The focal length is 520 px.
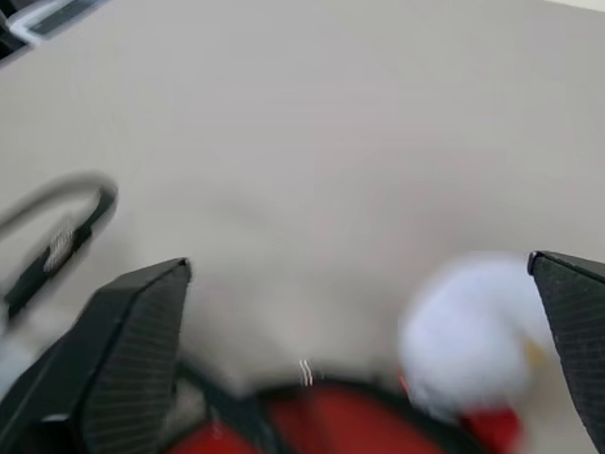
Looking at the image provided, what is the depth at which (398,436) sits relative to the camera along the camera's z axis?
0.641ft

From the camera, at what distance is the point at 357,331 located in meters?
0.238

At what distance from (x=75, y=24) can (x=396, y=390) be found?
0.517m

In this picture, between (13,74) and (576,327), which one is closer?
(576,327)

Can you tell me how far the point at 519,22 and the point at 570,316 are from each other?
337 mm

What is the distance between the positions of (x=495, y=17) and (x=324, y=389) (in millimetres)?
304

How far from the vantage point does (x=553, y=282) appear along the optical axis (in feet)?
0.321

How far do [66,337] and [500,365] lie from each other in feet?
0.504

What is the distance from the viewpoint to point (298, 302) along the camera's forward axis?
0.256 metres

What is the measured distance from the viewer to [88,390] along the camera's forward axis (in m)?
0.062

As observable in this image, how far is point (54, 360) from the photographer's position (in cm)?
6.5

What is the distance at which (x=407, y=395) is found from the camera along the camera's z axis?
204mm

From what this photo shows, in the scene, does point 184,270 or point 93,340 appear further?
point 184,270

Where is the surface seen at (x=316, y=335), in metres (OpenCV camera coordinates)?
(0.007, 0.051, 0.243)

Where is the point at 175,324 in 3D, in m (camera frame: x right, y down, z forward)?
(-0.024, 0.018, 0.097)

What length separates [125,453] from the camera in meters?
0.071

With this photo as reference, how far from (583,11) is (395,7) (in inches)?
5.40

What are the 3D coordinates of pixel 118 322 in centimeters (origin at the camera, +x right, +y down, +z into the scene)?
(-2.6, 1.3, 7.3)

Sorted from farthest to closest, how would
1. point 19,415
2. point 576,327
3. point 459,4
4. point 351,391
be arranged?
point 459,4, point 351,391, point 576,327, point 19,415

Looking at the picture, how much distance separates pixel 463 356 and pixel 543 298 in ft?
0.294

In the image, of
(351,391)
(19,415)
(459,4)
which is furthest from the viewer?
(459,4)

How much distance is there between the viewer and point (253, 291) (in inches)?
10.53

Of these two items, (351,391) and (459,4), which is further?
(459,4)
